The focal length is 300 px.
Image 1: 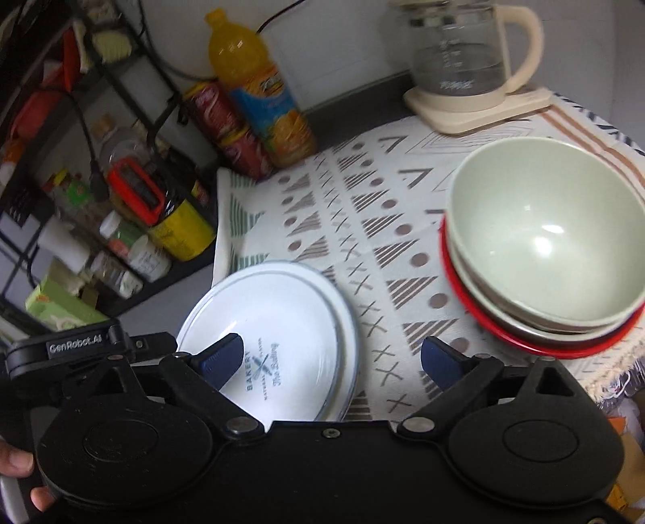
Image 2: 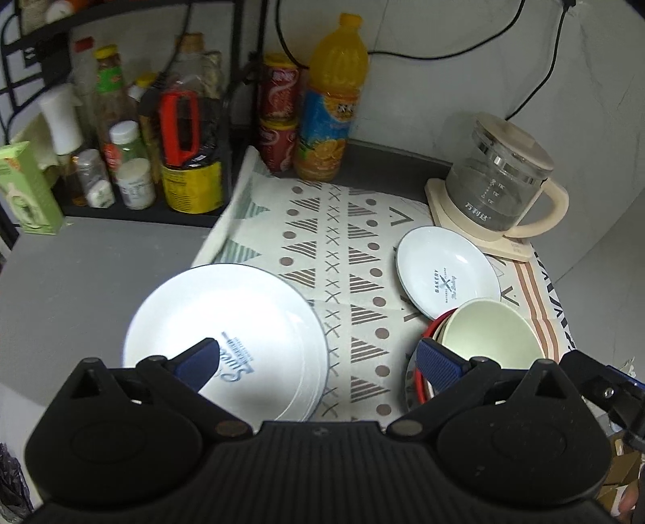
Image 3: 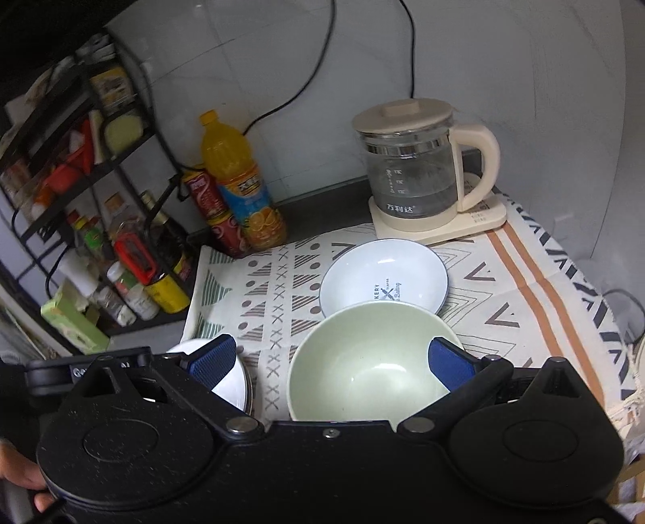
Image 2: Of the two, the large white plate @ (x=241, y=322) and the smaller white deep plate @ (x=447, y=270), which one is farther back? smaller white deep plate
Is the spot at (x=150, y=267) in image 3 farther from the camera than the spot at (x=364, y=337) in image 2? Yes
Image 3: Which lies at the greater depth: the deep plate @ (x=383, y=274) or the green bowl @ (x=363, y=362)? deep plate
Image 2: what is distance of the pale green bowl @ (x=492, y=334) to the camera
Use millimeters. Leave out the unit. 283
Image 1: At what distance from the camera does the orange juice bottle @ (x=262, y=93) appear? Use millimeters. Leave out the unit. 350
